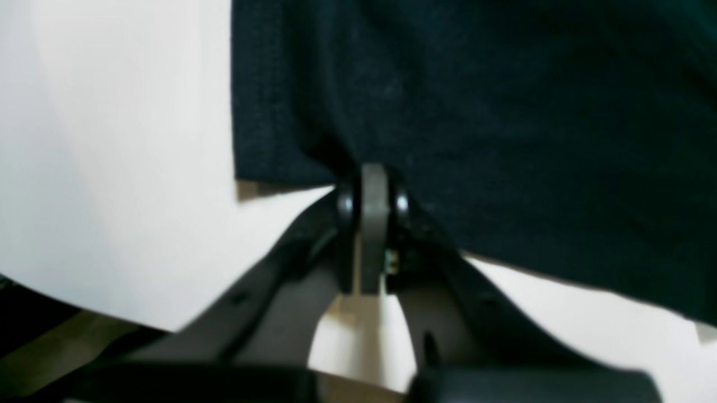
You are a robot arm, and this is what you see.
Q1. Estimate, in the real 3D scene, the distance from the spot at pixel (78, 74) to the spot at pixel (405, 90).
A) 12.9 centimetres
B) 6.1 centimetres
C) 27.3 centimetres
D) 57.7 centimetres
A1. A

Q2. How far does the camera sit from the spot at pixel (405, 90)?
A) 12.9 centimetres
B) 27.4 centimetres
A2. A

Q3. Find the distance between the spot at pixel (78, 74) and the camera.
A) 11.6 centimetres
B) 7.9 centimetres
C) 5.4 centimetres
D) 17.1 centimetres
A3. A

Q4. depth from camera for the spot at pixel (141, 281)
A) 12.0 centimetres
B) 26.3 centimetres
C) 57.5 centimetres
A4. A

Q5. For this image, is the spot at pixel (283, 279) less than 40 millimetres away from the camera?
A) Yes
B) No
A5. B

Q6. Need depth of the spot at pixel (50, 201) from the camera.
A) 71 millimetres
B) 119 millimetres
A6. B

